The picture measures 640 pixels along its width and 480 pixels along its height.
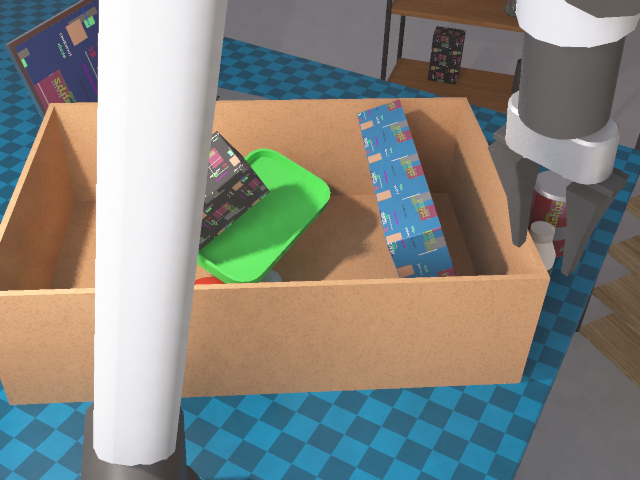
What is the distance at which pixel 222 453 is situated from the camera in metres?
0.829

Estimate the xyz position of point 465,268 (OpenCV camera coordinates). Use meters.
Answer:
(0.206, 0.040, 1.075)

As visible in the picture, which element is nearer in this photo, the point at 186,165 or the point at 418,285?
the point at 186,165

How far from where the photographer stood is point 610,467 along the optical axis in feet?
5.797

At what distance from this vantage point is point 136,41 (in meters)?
0.414

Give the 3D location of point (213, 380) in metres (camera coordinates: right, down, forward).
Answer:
(-0.122, 0.161, 0.873)

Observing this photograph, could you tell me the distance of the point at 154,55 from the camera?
0.417 m

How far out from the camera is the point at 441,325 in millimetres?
844

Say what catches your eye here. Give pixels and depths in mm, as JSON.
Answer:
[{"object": "tray", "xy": [266, 221], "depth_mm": 1007}]

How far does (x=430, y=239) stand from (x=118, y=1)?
0.521 metres

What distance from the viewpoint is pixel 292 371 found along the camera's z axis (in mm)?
873

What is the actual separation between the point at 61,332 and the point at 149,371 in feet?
0.905

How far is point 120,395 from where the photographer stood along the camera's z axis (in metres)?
0.587

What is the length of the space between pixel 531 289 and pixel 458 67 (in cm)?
185.7

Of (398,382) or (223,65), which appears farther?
(223,65)

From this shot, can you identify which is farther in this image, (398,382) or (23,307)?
(398,382)

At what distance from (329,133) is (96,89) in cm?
44.6

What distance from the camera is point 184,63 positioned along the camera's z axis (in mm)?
424
